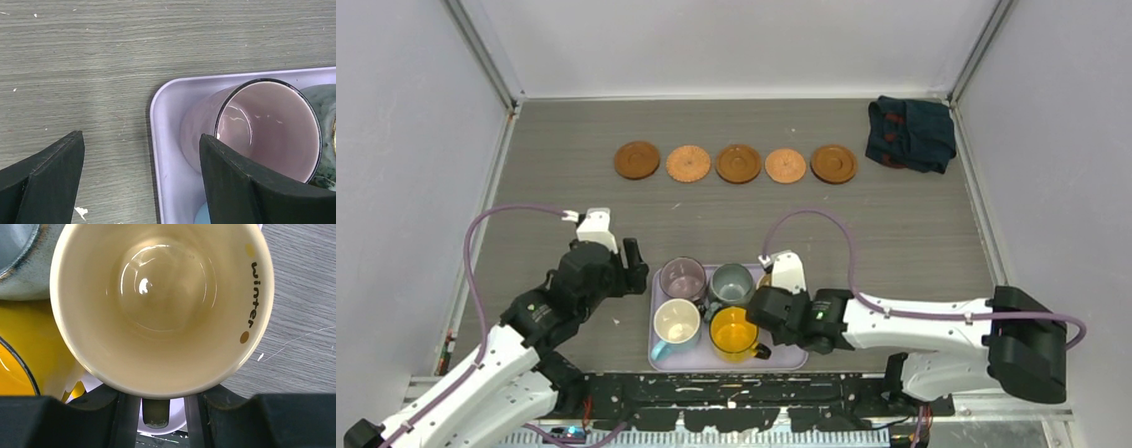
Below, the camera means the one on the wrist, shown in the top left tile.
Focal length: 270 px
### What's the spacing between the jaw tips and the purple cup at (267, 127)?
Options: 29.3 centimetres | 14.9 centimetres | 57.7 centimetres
14.9 centimetres

